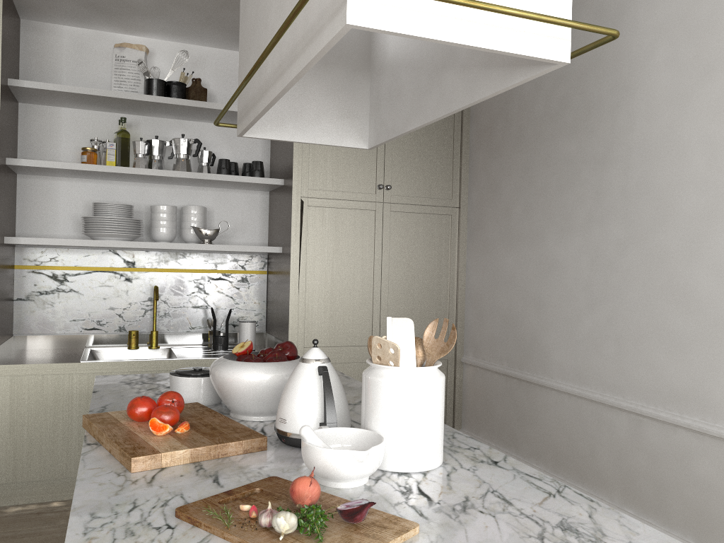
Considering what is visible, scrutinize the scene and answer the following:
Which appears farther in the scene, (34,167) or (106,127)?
(106,127)

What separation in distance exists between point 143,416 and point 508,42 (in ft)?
3.64

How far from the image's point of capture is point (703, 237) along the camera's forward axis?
7.14 feet

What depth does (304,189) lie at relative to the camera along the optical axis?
331 centimetres

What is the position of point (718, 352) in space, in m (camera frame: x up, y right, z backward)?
(-0.27, 1.20, -2.11)

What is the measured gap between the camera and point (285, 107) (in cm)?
179

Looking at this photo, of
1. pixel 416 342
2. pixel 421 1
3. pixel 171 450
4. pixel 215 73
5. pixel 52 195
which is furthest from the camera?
pixel 215 73

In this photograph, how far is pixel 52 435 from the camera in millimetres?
2884

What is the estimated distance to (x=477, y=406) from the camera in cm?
350

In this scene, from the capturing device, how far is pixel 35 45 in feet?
10.8

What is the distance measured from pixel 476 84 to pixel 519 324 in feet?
6.66

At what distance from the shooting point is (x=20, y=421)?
2834 millimetres

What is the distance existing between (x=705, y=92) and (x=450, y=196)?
1.62 m

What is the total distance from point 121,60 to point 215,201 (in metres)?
0.89

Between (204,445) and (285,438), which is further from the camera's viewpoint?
(285,438)

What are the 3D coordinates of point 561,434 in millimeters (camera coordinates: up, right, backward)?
(-739, 903, -2844)

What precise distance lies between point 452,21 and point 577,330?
6.75 feet

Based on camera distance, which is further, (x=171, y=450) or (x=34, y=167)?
(x=34, y=167)

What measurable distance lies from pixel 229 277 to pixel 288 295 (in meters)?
0.55

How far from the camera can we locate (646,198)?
2.41 m

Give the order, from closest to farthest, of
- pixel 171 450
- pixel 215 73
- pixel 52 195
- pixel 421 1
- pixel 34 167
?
pixel 421 1, pixel 171 450, pixel 34 167, pixel 52 195, pixel 215 73

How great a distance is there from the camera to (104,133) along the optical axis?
3425 millimetres

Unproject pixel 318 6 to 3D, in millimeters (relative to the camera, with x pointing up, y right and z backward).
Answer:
(443, -73, -1049)
